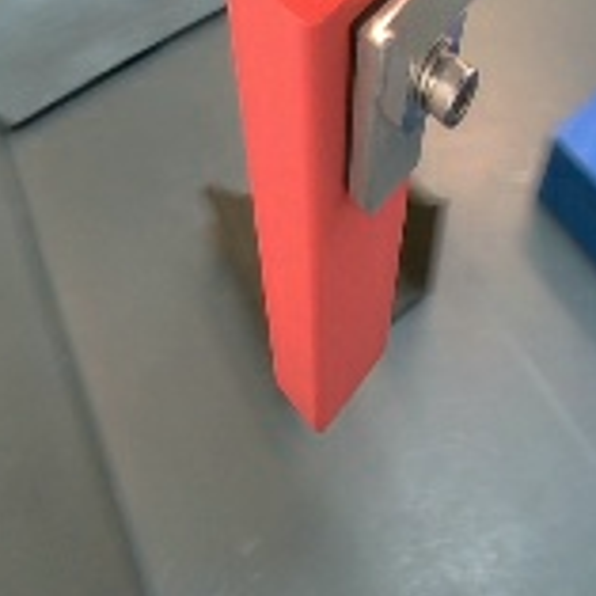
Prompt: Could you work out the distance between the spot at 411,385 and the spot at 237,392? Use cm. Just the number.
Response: 11.0

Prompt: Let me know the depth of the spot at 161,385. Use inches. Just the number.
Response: 15.2

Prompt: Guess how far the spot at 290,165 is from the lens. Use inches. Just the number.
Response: 5.4

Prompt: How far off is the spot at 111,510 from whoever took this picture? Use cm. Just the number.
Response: 35.7

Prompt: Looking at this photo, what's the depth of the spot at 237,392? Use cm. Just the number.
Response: 38.1

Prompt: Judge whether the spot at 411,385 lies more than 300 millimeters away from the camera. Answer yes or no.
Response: yes

